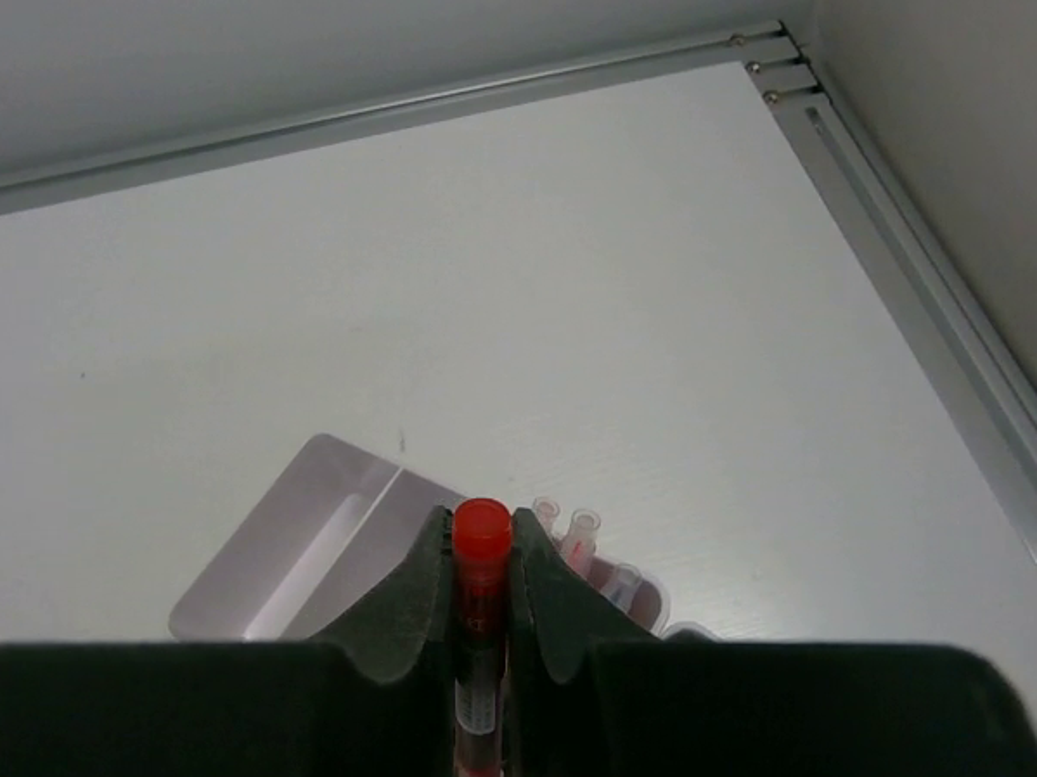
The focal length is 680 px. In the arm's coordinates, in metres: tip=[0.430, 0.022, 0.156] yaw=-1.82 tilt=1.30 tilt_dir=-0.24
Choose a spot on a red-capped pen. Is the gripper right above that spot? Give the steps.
Red-capped pen: at (482, 540)
Spot straight below the gripper: (507, 640)
Offset right in the picture: about 0.002 m
Offset up in the picture: about -0.015 m (measured parallel to the ground, though from here the point appears above the landing spot)
Picture right, in the arm's axes = (cos(yaw), sin(yaw)) = (cos(-1.82), sin(-1.82)) = (-0.247, -0.969)
Picture up, in the arm's axes = (-sin(yaw), cos(yaw)) = (0.969, -0.247)
Move = offset right * picture right + offset up * picture up = 0.002 * (-0.247, -0.969) + (-0.015) * (0.969, -0.247) = (-0.015, 0.002) m
New position = tip + move = (0.430, 0.022) + (-0.015, 0.002) = (0.415, 0.024) m
Distance to move = sqrt((-0.015)^2 + 0.002^2) = 0.015 m
Lined up (within 0.02 m)? 0.015 < 0.02, so yes
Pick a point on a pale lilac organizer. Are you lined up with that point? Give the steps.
Pale lilac organizer: at (302, 537)
Spot straight below the gripper: (507, 640)
Offset right in the picture: about -0.090 m
Offset up in the picture: about 0.043 m
Picture right, in the arm's axes = (cos(yaw), sin(yaw)) = (cos(-1.82), sin(-1.82)) = (-0.247, -0.969)
Picture up, in the arm's axes = (-sin(yaw), cos(yaw)) = (0.969, -0.247)
Move = offset right * picture right + offset up * picture up = -0.090 * (-0.247, -0.969) + 0.043 * (0.969, -0.247) = (0.064, 0.077) m
New position = tip + move = (0.430, 0.022) + (0.064, 0.077) = (0.494, 0.099) m
Distance to move = sqrt(0.064^2 + 0.077^2) = 0.100 m
Lined up (within 0.02 m)? 0.100 >= 0.02, so no
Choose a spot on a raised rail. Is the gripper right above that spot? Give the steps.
Raised rail: at (894, 192)
Spot straight below the gripper: (507, 640)
Offset right in the picture: about 0.247 m
Offset up in the picture: about 0.264 m
Picture right, in the arm's axes = (cos(yaw), sin(yaw)) = (cos(-1.82), sin(-1.82)) = (-0.247, -0.969)
Picture up, in the arm's axes = (-sin(yaw), cos(yaw)) = (0.969, -0.247)
Move = offset right * picture right + offset up * picture up = 0.247 * (-0.247, -0.969) + 0.264 * (0.969, -0.247) = (0.195, -0.305) m
New position = tip + move = (0.430, 0.022) + (0.195, -0.305) = (0.625, -0.283) m
Distance to move = sqrt(0.195^2 + (-0.305)^2) = 0.362 m
Lined up (within 0.02 m)? 0.362 >= 0.02, so no
